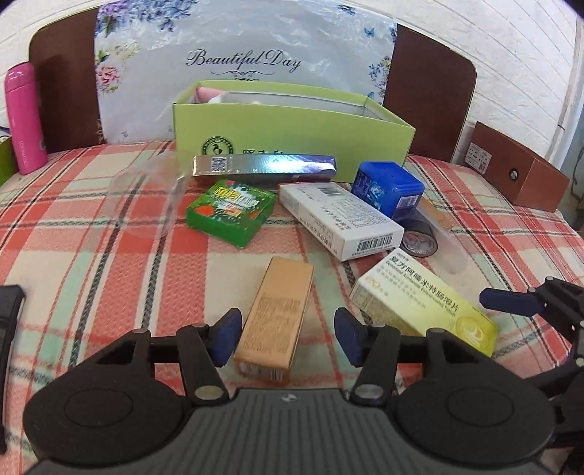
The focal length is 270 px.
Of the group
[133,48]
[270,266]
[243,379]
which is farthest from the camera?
[133,48]

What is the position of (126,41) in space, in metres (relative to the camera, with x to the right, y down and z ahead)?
(-0.237, -0.302, 0.258)

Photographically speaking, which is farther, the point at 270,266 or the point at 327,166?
the point at 327,166

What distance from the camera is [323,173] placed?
0.268m

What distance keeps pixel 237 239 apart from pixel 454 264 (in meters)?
0.215

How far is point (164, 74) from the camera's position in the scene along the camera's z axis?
1.029 feet

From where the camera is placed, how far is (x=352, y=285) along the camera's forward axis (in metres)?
0.203

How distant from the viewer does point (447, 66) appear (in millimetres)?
351

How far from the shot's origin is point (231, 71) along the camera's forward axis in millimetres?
335

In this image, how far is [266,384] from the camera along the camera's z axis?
0.135 metres

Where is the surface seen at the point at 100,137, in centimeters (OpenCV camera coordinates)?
(-31.7, -18.6, 35.2)

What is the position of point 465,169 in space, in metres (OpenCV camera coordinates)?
(0.367, -0.160, 0.454)

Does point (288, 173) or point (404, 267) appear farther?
point (288, 173)

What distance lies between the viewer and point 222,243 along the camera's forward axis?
0.220 meters

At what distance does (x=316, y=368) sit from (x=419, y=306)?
0.084m

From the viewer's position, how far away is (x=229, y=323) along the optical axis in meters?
0.121

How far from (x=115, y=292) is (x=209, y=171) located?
0.460ft

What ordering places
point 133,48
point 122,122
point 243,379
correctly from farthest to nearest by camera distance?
point 122,122, point 133,48, point 243,379

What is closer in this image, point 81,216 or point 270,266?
point 270,266

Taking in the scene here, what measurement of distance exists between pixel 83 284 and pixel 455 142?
642 mm

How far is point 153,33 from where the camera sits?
0.263 m

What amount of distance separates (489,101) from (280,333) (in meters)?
0.658

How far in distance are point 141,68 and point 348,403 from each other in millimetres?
451
